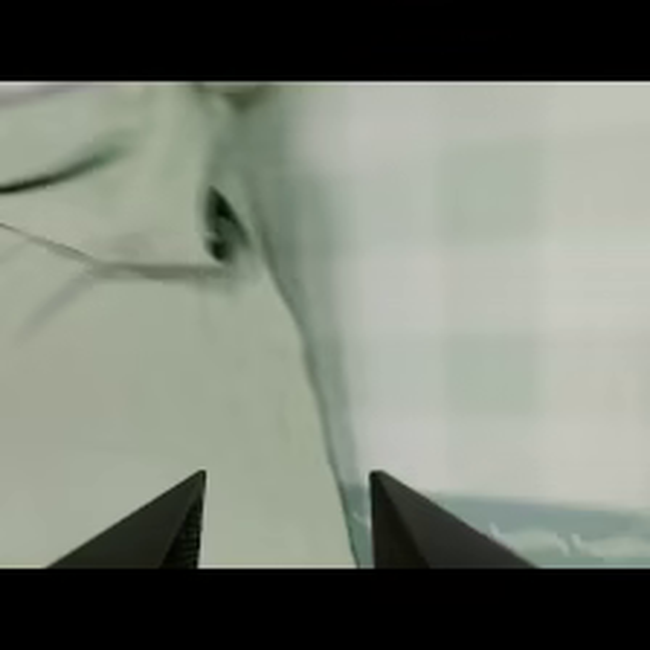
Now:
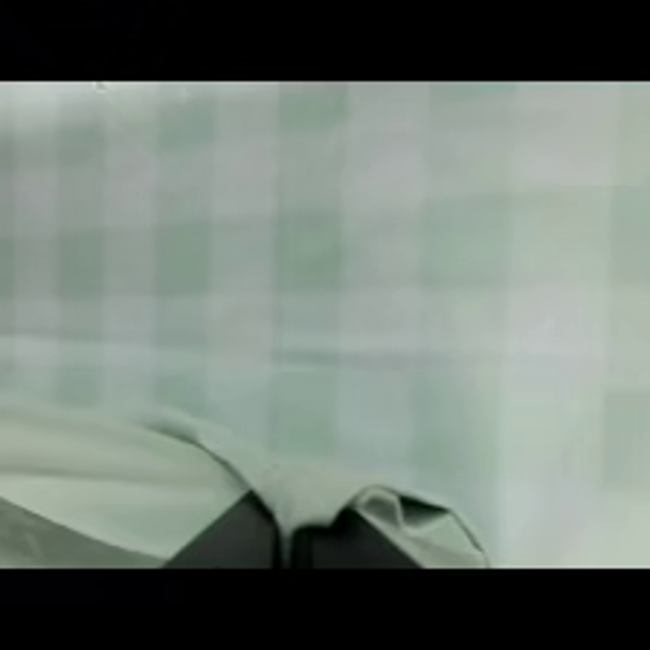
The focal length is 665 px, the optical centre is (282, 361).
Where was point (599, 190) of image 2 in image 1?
out of view
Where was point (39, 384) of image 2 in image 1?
out of view
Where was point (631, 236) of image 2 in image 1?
out of view
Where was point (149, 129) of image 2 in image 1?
out of view
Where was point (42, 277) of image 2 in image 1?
out of view
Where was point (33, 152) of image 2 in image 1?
out of view
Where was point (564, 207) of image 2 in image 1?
out of view
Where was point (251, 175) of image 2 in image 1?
out of view
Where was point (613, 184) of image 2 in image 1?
out of view
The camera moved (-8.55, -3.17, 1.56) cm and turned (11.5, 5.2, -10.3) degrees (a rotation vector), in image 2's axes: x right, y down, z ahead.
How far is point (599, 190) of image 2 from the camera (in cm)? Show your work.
In image 1: out of view, so can't triangulate
Estimated depth ≈ 27.6 cm
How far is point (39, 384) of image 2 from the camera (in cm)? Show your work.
In image 1: out of view, so can't triangulate
Estimated depth ≈ 42.9 cm
